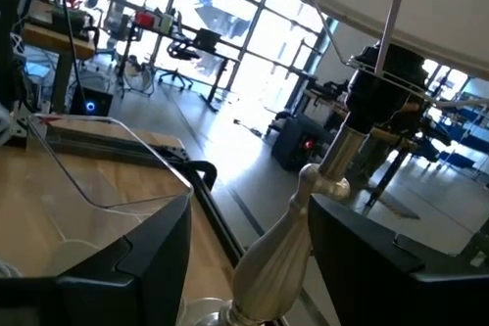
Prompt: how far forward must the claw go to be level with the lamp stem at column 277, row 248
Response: 124mm

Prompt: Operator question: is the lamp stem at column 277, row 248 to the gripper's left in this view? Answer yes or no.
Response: No

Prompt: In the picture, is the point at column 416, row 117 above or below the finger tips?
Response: Above

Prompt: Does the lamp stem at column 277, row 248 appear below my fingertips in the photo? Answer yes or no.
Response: Yes

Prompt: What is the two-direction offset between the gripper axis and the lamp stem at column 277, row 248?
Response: 30mm right; 106mm down

